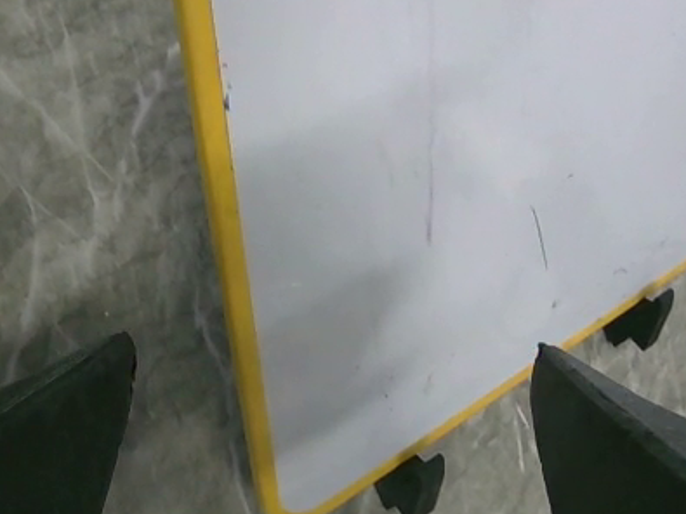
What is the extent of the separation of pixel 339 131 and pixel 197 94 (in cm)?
3.8

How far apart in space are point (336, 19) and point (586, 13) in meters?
0.091

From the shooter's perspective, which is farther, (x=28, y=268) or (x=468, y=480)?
(x=468, y=480)

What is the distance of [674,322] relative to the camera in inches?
14.47

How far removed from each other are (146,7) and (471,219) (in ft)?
0.475

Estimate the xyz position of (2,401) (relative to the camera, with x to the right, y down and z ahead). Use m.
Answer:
(-0.052, 0.022, 0.103)

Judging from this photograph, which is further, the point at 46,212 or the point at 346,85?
the point at 46,212

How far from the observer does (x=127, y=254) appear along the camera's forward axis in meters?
0.235

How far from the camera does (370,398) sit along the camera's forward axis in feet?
0.712

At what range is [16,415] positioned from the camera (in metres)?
0.099

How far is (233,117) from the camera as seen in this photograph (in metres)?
0.140

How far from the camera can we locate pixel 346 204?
0.563 feet

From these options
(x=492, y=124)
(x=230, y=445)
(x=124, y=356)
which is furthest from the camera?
(x=230, y=445)

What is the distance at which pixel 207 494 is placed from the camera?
9.21 inches

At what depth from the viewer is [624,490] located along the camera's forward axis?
9.4 cm

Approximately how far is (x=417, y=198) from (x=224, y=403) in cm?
10.7

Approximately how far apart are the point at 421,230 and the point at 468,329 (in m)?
0.056

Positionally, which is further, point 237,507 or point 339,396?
point 237,507

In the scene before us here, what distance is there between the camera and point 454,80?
176 mm

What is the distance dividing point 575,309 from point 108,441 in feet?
0.679

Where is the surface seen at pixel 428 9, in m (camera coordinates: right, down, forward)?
(0.020, -0.058, 0.160)

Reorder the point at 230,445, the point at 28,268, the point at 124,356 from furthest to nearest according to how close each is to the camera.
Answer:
the point at 230,445 → the point at 28,268 → the point at 124,356

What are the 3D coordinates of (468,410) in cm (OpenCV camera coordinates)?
(4.9, 6.0, 26.2)
